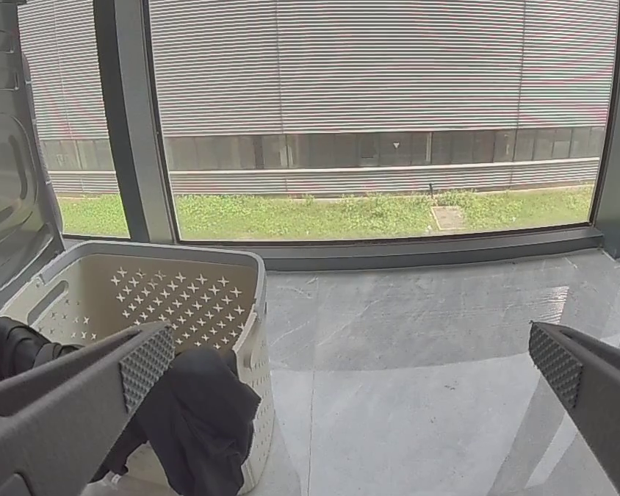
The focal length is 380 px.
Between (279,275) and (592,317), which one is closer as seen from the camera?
(592,317)

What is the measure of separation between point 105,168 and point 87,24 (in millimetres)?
448

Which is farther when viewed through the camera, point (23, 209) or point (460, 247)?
point (460, 247)

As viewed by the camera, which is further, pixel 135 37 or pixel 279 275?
pixel 279 275

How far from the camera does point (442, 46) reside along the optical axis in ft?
2.911

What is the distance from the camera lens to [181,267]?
2.193 ft

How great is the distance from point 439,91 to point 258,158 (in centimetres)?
55.7

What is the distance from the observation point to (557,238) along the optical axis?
3.732 ft

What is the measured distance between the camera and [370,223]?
1196mm

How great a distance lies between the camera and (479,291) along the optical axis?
1.044 meters

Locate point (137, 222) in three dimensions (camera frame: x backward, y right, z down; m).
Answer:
(-1.041, -0.485, -0.054)

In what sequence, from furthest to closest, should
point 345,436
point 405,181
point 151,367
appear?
point 405,181 > point 345,436 > point 151,367

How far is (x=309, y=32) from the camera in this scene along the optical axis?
2.906ft

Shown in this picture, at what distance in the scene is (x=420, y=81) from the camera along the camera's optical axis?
94.6 cm

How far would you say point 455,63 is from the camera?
91.1cm

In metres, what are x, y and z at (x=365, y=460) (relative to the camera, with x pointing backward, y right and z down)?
(-0.681, 0.093, 0.390)

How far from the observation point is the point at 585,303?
36.67 inches

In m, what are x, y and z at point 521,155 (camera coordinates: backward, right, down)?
(-1.054, 0.654, -0.258)

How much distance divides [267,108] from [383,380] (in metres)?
0.747

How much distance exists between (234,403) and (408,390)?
18.72 inches

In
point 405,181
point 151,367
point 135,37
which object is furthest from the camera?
point 405,181

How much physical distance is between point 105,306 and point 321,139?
690 millimetres

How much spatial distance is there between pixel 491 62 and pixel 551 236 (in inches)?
24.51
